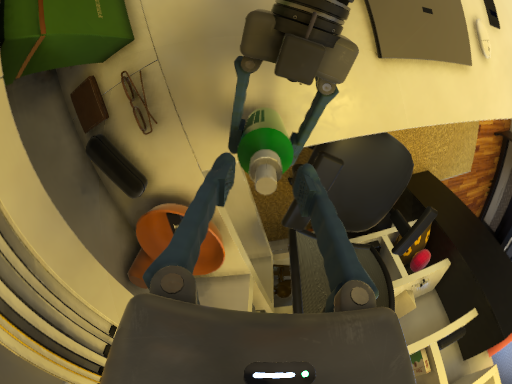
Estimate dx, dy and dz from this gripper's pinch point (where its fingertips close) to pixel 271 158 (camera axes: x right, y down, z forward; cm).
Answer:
(0.5, -1.4, -0.4)

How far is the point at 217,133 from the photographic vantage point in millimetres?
358

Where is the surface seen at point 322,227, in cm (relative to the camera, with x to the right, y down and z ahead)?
(4.2, 2.2, 12.0)

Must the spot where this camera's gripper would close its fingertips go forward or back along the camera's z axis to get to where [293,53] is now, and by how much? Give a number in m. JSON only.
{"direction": "back", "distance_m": 0.056}

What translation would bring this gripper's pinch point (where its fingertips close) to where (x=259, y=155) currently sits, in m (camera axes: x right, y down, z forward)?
(-0.005, -0.018, 0.002)

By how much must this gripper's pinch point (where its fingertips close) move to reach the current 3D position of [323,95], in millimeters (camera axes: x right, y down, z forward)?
(60, -83, 2)

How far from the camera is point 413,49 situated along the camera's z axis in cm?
22.1

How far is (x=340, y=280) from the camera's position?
8.6 cm

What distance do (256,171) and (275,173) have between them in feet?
0.055

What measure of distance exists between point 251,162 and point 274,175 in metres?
0.028

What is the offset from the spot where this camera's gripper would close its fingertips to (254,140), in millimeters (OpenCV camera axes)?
(-10, -37, 22)

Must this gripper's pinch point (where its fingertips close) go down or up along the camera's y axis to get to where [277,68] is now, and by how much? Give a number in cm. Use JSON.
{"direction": "up", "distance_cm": 8.0}

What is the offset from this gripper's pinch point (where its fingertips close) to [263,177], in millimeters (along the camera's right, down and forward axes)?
(-2, 4, -20)

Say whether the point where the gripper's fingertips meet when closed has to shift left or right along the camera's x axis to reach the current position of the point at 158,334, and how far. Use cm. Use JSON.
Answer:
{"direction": "left", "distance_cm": 3.5}

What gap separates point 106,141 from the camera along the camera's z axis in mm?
343

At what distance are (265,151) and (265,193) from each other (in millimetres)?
43

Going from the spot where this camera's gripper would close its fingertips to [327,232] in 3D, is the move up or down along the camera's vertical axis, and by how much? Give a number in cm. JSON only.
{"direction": "down", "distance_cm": 3.9}

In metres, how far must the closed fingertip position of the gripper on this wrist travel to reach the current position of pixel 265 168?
0.011

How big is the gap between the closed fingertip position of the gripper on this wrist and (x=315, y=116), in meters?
0.091

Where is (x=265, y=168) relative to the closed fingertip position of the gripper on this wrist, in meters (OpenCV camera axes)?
(0.000, -0.005, -0.010)
